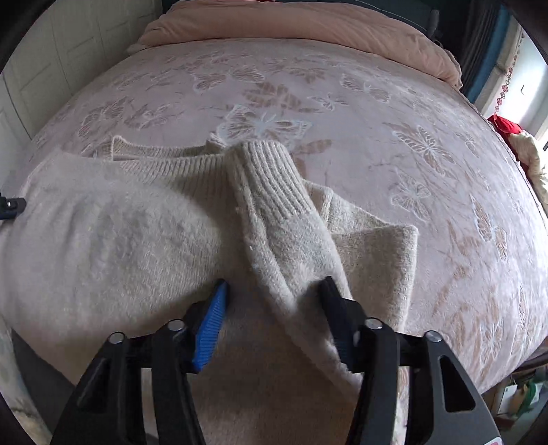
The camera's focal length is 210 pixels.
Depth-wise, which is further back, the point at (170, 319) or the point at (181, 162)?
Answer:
the point at (181, 162)
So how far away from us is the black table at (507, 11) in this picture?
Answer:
I can't find the black table in this picture.
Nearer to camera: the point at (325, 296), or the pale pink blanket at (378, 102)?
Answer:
the point at (325, 296)
